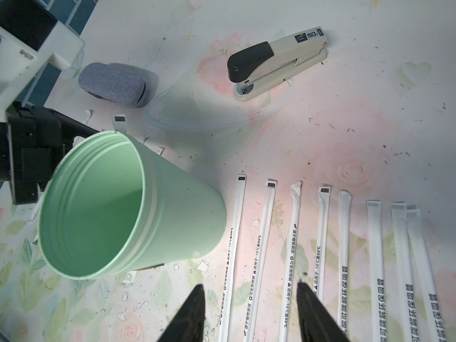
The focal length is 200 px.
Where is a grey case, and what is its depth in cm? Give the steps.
Position in the image: (116, 85)
Endpoints: (108, 100), (118, 69)
Size in pixels = √((118 - 108)² + (100 - 69)²) = 33 px
Real size ≈ 6.0 cm
Distance from the camera = focal length · real size / size in pixels = 200 · 6.0 / 33 = 36.4 cm
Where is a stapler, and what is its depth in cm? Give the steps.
Position in the image: (267, 63)
Endpoints: (231, 81), (324, 35)
Size in pixels = √((324 - 231)² + (81 - 35)²) = 104 px
Real size ≈ 14.5 cm
Distance from the camera = focal length · real size / size in pixels = 200 · 14.5 / 104 = 27.9 cm
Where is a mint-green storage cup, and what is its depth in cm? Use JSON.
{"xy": [98, 234], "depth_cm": 20.4}
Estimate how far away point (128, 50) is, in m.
0.435
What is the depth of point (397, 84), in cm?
27.0
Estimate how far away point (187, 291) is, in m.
0.272
